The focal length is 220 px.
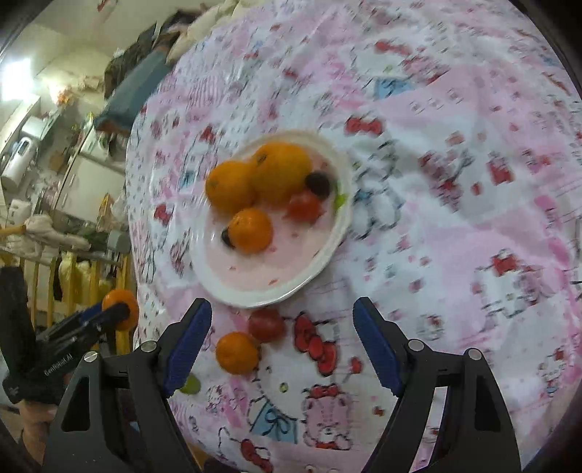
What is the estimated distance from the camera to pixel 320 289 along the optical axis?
18.1cm

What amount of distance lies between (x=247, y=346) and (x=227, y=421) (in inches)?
3.85

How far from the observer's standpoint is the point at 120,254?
1559 mm

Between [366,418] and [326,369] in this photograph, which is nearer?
[366,418]

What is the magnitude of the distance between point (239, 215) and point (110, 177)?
2708 millimetres

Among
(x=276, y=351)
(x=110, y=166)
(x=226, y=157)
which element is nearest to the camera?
(x=276, y=351)

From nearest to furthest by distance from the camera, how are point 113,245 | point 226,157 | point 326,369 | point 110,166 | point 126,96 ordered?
point 326,369 → point 226,157 → point 126,96 → point 113,245 → point 110,166

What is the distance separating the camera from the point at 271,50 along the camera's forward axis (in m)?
0.317

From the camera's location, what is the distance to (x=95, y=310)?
171 mm

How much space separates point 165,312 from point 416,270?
31.2 centimetres

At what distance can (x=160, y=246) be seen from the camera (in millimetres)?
312

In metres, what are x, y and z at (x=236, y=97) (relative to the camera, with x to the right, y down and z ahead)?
(-0.088, -0.275, 0.358)

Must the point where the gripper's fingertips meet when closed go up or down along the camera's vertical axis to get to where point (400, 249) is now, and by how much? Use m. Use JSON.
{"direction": "up", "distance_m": 0.031}

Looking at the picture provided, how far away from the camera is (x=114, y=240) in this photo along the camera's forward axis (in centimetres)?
156.7

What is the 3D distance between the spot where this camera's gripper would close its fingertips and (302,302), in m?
0.065

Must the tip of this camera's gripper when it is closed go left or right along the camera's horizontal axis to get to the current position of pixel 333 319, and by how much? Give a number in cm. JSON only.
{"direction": "right", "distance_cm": 3.9}

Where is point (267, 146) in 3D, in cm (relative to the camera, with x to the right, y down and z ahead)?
(-1.4, -9.3, 20.3)

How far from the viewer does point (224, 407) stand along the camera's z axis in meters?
0.190

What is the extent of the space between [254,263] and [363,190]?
128 millimetres

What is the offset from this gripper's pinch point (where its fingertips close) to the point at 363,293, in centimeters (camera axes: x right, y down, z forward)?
(5.9, 0.1, 2.6)

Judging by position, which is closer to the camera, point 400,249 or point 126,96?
point 400,249

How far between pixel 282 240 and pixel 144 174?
40.9 cm

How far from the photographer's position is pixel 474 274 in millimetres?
116

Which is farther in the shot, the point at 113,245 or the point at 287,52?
the point at 113,245

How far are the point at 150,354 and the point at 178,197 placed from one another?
31.5cm

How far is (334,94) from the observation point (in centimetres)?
22.4

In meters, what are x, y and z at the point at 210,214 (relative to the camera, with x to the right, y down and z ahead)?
(-0.091, -0.035, 0.275)
